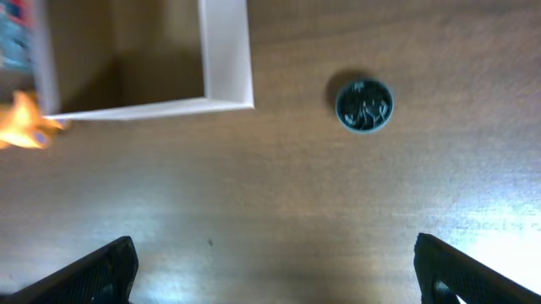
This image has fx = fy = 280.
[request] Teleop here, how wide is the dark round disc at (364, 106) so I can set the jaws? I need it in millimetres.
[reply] Approx. 53 mm.
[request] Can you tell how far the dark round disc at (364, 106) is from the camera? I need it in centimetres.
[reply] Approx. 25.8 cm.
